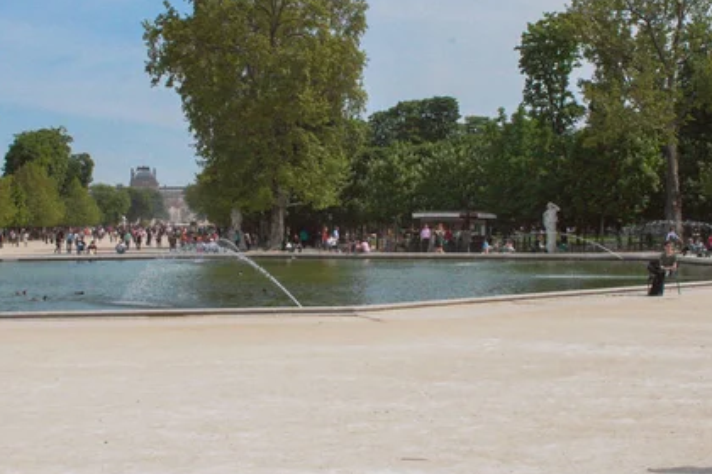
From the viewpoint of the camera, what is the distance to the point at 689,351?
42.2 feet

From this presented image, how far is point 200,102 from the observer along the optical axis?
51.5 m

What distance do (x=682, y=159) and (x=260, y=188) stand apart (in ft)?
73.3

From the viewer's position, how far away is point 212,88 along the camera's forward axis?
166ft

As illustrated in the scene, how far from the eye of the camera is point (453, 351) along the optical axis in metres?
13.0

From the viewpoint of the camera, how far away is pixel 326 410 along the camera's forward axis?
886cm

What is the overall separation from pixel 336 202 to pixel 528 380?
4748 cm

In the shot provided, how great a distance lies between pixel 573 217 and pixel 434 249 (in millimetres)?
10536

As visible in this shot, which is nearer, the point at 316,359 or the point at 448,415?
the point at 448,415

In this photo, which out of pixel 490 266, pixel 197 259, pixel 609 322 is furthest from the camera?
pixel 197 259

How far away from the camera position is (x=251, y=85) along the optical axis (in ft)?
169

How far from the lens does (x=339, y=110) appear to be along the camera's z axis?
5383 cm

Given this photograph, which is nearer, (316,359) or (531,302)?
(316,359)

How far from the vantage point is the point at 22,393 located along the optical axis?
9881 mm

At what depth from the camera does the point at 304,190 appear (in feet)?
171

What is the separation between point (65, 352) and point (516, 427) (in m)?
7.09

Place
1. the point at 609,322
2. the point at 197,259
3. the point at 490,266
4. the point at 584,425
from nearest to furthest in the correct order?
the point at 584,425
the point at 609,322
the point at 490,266
the point at 197,259

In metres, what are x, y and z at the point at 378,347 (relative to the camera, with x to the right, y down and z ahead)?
(0.30, 1.44, 13.45)

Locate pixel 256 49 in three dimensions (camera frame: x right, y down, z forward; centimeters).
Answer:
(-488, -922, 5057)

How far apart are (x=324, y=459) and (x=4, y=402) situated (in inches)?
150

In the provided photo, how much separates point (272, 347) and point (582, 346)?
403 cm

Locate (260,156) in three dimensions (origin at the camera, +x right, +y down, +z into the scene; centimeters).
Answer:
(-480, -404, 5163)

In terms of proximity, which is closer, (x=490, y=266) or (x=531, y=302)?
(x=531, y=302)
